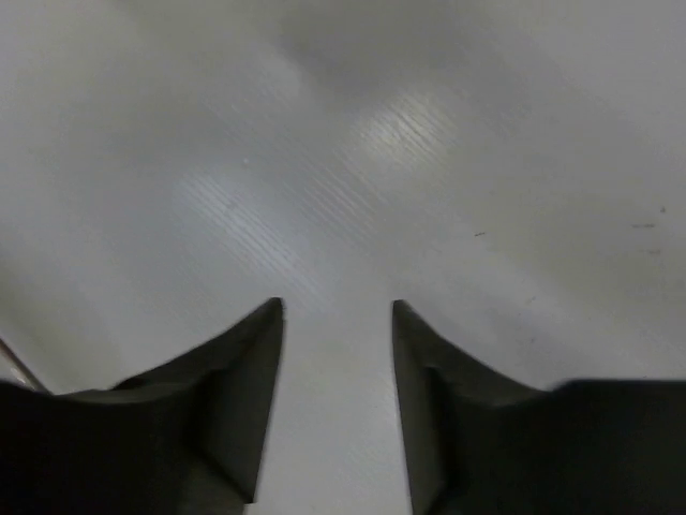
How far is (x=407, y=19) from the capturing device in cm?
23.0

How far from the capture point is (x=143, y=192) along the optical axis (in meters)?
0.300

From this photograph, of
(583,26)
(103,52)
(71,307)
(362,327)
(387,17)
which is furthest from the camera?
(71,307)

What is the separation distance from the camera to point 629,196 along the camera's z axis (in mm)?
213

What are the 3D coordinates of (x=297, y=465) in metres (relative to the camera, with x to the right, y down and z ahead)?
(-0.039, 0.151, 0.299)

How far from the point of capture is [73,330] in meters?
0.341

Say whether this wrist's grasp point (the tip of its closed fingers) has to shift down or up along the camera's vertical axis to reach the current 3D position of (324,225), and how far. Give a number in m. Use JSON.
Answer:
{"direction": "up", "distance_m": 0.037}

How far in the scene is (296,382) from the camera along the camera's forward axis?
0.945ft

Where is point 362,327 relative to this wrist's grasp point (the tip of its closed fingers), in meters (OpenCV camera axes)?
(0.012, 0.027, 0.118)

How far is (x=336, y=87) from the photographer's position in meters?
0.248

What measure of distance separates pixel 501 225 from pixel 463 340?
2.80 inches

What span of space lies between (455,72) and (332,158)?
0.084 meters

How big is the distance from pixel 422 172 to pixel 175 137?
0.557 ft

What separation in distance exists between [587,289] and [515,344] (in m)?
0.050

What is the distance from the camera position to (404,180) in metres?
0.245

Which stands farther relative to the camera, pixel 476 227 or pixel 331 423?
pixel 331 423

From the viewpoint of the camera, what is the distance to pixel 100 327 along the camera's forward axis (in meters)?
0.332

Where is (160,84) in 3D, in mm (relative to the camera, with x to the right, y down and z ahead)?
(-130, -115, 281)

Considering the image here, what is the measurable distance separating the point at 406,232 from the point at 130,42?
0.228m

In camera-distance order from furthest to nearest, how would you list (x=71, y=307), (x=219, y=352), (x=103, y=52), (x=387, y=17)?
(x=71, y=307) → (x=103, y=52) → (x=387, y=17) → (x=219, y=352)

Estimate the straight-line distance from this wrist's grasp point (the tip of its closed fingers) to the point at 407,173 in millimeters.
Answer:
121

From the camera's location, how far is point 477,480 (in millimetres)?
57

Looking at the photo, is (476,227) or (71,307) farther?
(71,307)

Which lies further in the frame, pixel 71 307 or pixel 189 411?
pixel 71 307

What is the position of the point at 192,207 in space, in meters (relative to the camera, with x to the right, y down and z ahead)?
(-0.111, -0.032, 0.290)

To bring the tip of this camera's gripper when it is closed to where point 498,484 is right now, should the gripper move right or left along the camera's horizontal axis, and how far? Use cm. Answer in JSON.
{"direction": "right", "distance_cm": 2.3}

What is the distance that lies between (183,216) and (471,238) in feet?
0.635
